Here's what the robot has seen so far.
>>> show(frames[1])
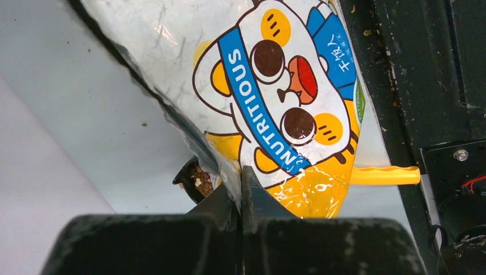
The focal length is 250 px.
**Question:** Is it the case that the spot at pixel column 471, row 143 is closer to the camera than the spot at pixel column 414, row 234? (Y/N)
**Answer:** Y

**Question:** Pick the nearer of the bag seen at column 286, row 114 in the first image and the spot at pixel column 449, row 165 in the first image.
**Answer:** The bag seen at column 286, row 114 in the first image

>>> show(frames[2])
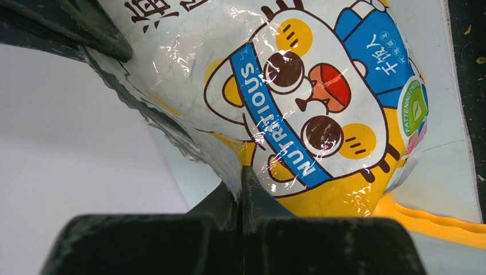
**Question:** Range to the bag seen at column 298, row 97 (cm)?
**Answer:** 16.4 centimeters

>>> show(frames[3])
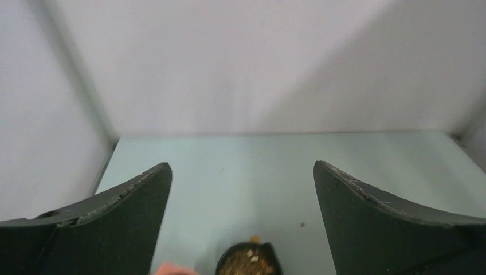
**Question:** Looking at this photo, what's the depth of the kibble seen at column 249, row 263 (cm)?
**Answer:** 48.9 centimeters

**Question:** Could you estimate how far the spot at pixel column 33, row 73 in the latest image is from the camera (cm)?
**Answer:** 51.6 centimeters

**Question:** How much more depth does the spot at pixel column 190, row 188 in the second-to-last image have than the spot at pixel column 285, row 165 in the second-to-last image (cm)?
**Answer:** 57.8 centimeters

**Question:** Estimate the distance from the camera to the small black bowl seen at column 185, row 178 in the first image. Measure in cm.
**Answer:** 43.9 centimeters

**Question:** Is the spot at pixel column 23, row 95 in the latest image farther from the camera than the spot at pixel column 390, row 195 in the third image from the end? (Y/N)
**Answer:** Y

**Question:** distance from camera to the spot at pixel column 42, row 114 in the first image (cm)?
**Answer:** 58.8 centimeters

